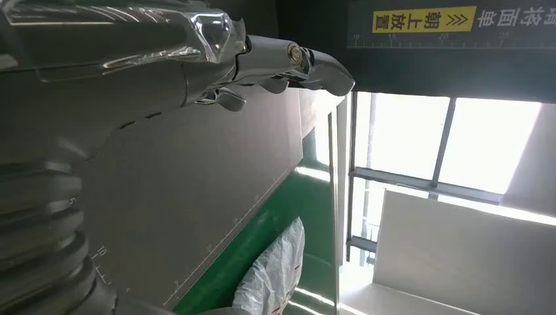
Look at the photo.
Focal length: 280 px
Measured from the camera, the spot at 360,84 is 28.8 centimetres away.
